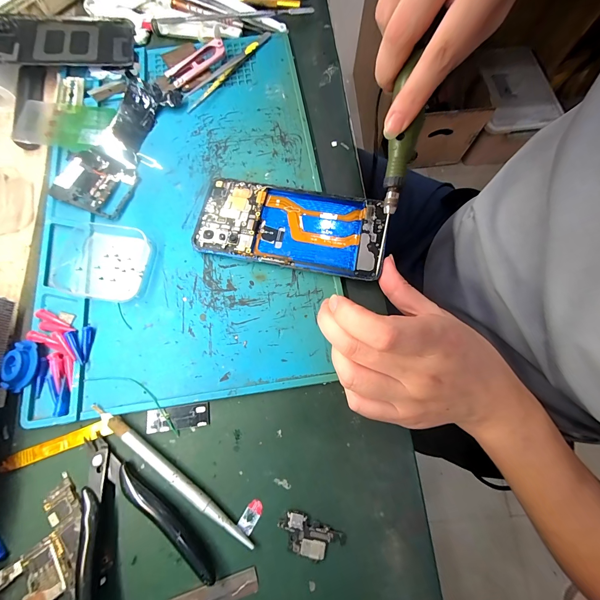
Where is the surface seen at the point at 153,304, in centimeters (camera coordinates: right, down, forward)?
(-12.0, 0.4, 23.0)

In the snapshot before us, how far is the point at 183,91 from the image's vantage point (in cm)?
28.8

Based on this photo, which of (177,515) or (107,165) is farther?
(107,165)

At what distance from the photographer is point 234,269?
0.24 m

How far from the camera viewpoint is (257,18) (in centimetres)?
30.8

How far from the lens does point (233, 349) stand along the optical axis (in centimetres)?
22.0

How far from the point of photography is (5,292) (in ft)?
0.78

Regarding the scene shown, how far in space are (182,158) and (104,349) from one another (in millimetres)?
186

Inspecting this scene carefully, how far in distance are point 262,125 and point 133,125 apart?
128 millimetres

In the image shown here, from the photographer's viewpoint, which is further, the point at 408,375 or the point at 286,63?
the point at 286,63

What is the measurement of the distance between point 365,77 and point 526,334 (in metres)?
1.25

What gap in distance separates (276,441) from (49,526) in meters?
0.16

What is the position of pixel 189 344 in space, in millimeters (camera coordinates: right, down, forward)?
(-86, 35, 221)

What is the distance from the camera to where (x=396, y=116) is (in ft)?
0.60

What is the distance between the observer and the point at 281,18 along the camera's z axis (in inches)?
12.12

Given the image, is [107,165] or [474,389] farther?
[107,165]

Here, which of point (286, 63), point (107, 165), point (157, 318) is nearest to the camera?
point (157, 318)

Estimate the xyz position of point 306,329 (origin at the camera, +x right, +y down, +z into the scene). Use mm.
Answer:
(5, 23, 223)

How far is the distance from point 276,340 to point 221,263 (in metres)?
0.08

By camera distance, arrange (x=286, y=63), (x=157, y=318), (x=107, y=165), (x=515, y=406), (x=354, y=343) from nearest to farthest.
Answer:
(x=354, y=343), (x=515, y=406), (x=157, y=318), (x=107, y=165), (x=286, y=63)

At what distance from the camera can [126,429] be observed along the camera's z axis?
200 mm

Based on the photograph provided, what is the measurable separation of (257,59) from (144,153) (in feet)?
0.53

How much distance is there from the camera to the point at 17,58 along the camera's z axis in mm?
281
